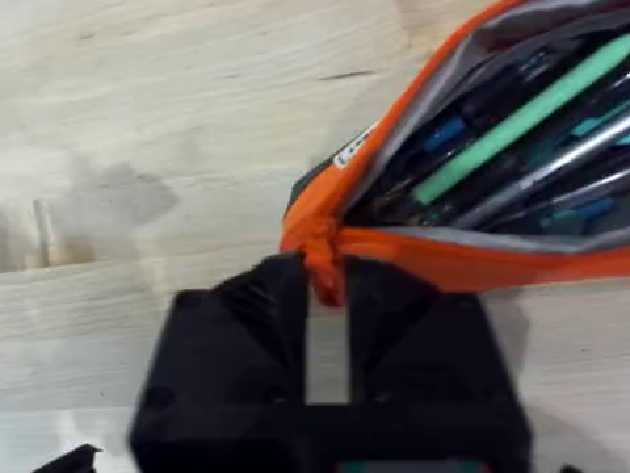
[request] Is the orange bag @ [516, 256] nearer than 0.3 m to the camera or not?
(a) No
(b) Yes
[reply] b
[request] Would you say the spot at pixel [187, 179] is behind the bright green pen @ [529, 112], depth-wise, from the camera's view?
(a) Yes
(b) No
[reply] a
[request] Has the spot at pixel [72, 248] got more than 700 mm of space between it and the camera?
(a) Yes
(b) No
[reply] b
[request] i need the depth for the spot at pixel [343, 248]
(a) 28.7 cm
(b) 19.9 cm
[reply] b
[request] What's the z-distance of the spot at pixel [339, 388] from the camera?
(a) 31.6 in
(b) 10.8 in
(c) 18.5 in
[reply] b
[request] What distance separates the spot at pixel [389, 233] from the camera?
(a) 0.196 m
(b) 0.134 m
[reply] a
